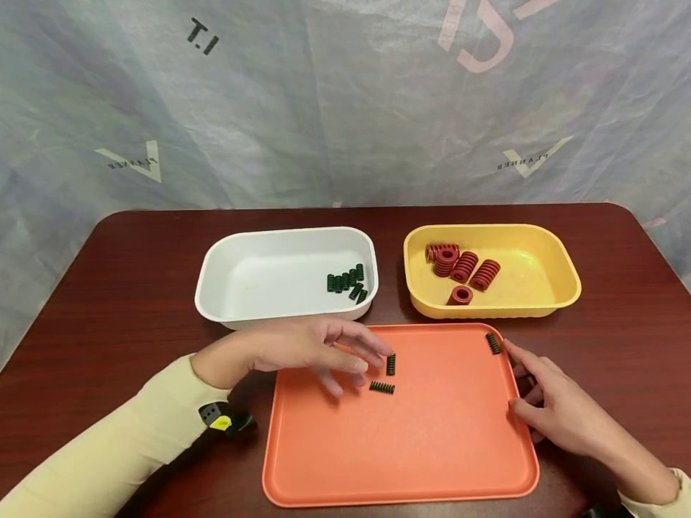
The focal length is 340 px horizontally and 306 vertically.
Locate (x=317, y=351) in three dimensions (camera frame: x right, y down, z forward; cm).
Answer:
(-2.7, 10.3, 34.7)

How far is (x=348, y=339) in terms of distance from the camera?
0.412 meters

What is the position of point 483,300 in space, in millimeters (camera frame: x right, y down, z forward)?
(206, 70, 490)

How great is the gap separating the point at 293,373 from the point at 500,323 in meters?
0.301

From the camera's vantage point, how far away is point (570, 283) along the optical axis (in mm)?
459

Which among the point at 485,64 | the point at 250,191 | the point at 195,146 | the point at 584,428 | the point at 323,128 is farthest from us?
the point at 250,191

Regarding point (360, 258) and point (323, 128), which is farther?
point (360, 258)

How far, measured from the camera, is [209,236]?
2.061ft

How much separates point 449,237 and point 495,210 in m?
0.168

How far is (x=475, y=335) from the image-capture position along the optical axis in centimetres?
46.2

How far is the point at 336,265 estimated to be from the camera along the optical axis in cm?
55.1

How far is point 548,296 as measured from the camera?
0.488m

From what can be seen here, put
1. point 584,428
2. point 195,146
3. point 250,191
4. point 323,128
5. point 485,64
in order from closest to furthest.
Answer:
1. point 584,428
2. point 485,64
3. point 323,128
4. point 195,146
5. point 250,191

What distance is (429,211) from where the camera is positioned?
2.171 feet

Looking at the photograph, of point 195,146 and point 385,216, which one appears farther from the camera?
point 385,216

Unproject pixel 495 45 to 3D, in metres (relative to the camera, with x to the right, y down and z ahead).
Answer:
(0.163, -0.259, 0.356)

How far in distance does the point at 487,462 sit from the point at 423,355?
0.148 m

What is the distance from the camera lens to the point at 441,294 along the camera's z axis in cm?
51.9

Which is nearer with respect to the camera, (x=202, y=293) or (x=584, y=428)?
(x=584, y=428)

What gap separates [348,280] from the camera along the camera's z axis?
1.761 ft

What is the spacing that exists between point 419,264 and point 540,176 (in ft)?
0.922

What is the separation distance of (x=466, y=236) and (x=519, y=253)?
0.095m

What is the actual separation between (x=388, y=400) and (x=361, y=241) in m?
0.268
